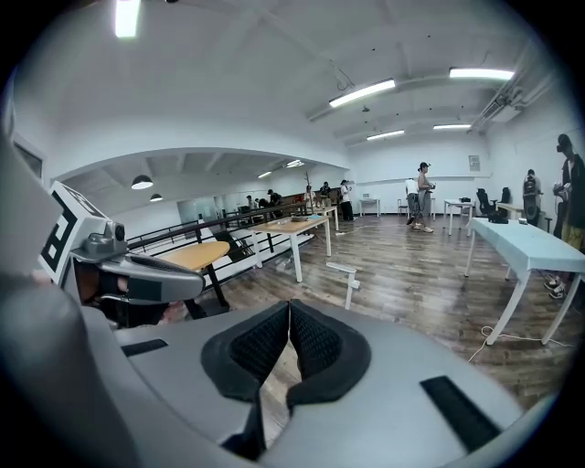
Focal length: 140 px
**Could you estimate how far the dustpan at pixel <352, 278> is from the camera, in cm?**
51.0 cm

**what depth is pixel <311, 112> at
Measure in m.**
3.212 m

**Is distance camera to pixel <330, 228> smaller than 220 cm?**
No

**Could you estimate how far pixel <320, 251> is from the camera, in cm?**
274.5 cm

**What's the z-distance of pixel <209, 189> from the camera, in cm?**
605.0 cm

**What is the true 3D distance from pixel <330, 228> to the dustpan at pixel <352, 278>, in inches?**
155.6 in

